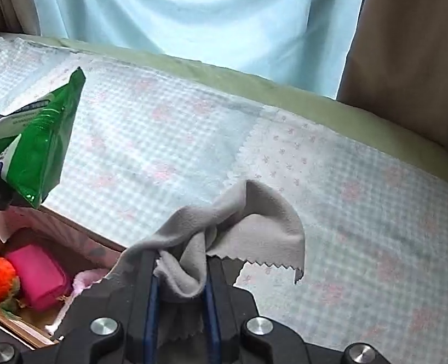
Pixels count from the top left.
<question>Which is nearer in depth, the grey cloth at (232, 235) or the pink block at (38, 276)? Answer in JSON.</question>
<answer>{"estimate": "grey cloth"}</answer>
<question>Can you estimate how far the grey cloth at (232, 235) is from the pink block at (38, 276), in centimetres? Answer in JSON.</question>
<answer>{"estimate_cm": 40.0}</answer>
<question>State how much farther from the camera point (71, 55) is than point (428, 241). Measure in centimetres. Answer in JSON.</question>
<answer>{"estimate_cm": 33.6}</answer>
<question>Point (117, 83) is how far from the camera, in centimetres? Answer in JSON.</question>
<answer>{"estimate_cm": 77.4}</answer>
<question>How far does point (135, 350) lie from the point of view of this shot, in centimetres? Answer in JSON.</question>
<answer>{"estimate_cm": 7.0}</answer>
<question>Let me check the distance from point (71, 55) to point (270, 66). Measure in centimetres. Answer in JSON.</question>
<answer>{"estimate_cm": 61.1}</answer>
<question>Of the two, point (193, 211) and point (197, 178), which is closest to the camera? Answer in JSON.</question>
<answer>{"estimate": "point (193, 211)"}</answer>
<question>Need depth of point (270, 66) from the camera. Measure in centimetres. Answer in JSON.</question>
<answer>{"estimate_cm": 102.9}</answer>
